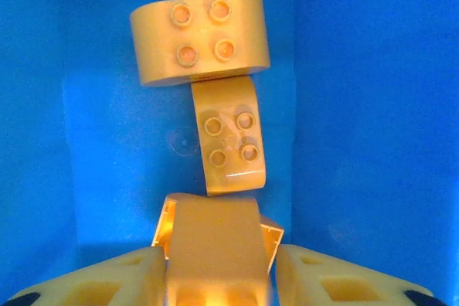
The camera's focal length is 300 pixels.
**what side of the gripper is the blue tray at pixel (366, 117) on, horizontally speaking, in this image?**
right

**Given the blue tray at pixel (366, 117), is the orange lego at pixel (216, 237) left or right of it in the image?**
left

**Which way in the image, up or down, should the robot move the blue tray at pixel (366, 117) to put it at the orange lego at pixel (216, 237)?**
down

